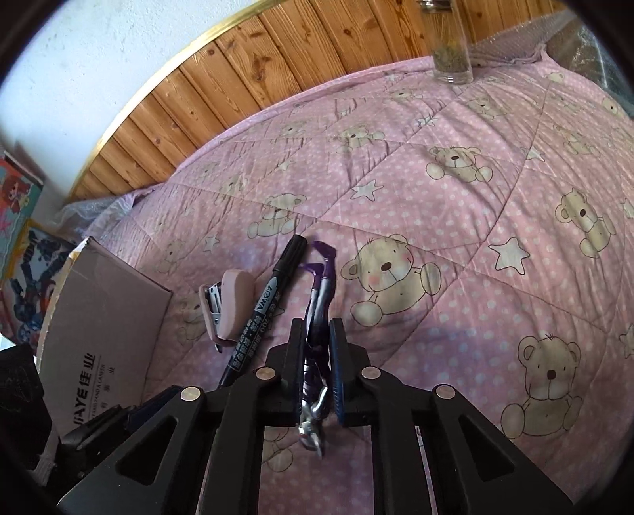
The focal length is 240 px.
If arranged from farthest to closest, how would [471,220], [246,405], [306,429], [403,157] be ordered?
[403,157] → [471,220] → [306,429] → [246,405]

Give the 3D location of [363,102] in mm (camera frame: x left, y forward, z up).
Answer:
(-74, 298, 236)

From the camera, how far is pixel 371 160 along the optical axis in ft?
0.714

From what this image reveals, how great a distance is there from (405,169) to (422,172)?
0.056 ft

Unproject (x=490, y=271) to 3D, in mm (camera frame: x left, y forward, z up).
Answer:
(-107, 121, -5)

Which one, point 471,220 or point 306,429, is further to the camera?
point 471,220

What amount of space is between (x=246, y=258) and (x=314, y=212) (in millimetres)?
74

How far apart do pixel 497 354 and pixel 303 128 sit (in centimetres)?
35.3

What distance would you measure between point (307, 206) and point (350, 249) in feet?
0.231

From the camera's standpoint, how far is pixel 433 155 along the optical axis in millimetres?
188

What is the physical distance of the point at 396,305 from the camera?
13.8 centimetres

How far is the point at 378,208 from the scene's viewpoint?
0.183 metres

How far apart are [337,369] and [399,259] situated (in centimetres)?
9.5

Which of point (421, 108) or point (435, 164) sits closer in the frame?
point (435, 164)

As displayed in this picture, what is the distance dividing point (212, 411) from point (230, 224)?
0.226 metres

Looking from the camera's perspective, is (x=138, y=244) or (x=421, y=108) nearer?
(x=421, y=108)

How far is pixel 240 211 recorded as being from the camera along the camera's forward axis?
0.874 feet

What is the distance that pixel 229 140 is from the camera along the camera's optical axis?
17.35 inches

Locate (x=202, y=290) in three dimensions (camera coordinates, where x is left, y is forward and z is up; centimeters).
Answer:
(9.3, 19.0, -2.3)

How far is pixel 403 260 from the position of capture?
151 mm

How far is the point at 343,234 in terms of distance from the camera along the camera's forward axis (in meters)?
0.184

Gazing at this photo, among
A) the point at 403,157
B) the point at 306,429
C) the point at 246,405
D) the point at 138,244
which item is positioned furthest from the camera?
the point at 138,244

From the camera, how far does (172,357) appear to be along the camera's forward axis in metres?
0.197
